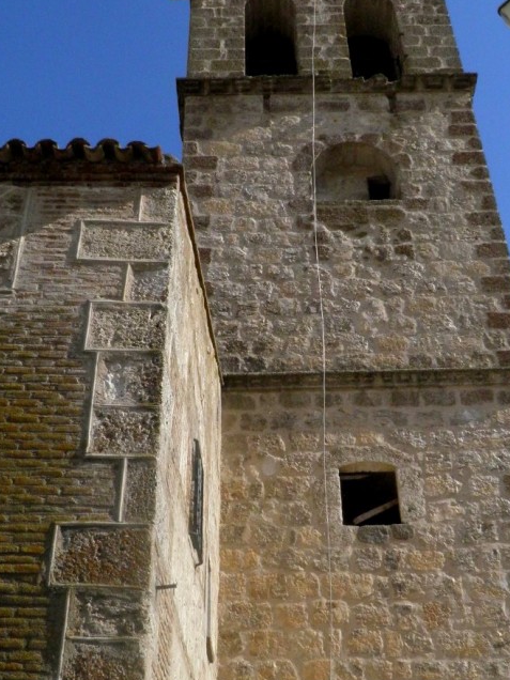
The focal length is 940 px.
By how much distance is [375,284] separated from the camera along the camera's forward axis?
8.49 m

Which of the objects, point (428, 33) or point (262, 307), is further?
point (428, 33)

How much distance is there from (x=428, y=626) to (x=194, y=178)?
16.0ft

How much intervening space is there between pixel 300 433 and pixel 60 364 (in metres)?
3.04

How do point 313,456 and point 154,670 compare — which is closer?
point 154,670

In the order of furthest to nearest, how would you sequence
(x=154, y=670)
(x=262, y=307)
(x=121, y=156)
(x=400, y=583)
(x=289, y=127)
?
(x=289, y=127), (x=262, y=307), (x=400, y=583), (x=121, y=156), (x=154, y=670)

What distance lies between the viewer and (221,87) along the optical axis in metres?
10.1

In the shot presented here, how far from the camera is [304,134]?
976 cm

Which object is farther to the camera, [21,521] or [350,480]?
[350,480]

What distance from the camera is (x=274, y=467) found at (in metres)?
7.32

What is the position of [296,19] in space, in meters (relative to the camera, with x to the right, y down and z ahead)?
(0.50, -3.84, 11.34)

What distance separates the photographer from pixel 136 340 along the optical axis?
492cm

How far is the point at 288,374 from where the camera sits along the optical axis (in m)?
7.74

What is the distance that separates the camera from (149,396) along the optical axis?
15.4 ft

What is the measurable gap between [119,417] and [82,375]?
35 centimetres

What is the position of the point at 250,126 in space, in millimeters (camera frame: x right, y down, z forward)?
(-44, -2229, 9871)

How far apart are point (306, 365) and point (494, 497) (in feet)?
6.18

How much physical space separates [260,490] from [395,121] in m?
4.62

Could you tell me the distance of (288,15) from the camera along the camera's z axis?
11707 millimetres

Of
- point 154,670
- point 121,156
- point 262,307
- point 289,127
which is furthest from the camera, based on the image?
point 289,127

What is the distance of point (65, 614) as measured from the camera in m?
3.96

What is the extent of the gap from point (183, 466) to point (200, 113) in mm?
5716

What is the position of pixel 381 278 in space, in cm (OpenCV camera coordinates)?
(115, -56, 854)
